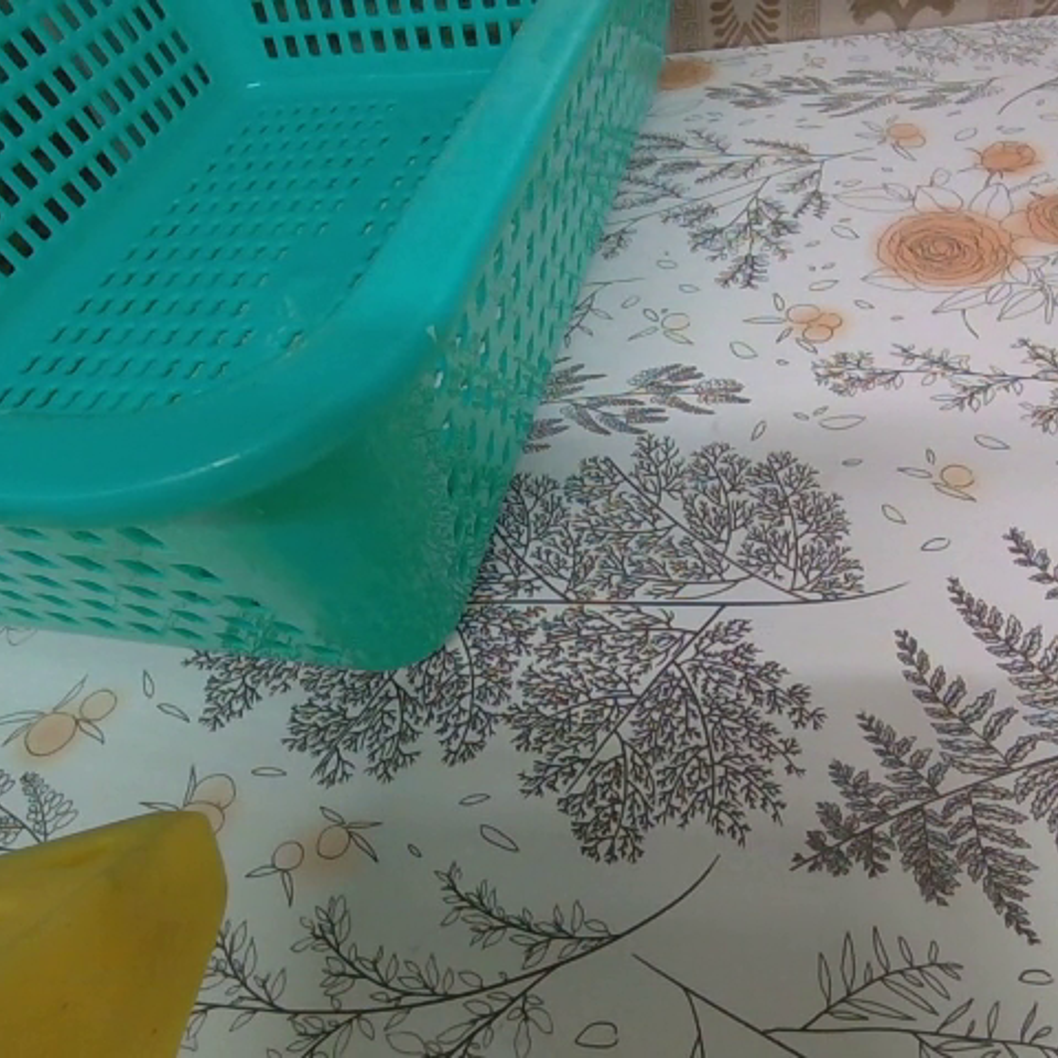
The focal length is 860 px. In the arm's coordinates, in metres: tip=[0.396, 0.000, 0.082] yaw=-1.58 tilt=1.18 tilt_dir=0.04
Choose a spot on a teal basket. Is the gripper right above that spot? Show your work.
Teal basket: pixel (250, 289)
Going straight down, the gripper lands at: (691, 994)
Offset right in the picture ≈ -0.140 m
Offset up in the picture ≈ 0.221 m
Picture right, in the arm's axes = (cos(yaw), sin(yaw)) = (cos(-1.58), sin(-1.58)) = (-0.009, -1.000)
Picture up, in the arm's axes = (-sin(yaw), cos(yaw)) = (1.000, -0.009)
Move = offset right · picture right + offset up · picture up = -0.140 · (-0.009, -1.000) + 0.221 · (1.000, -0.009) = (0.222, 0.138) m
Target = tip + move = (0.396, 0.000) + (0.222, 0.138) = (0.618, 0.138) m
Length of the move = √(0.222² + 0.138²) = 0.261 m
Lined up (within 0.02 m)? 0.261 ≥ 0.02, so no
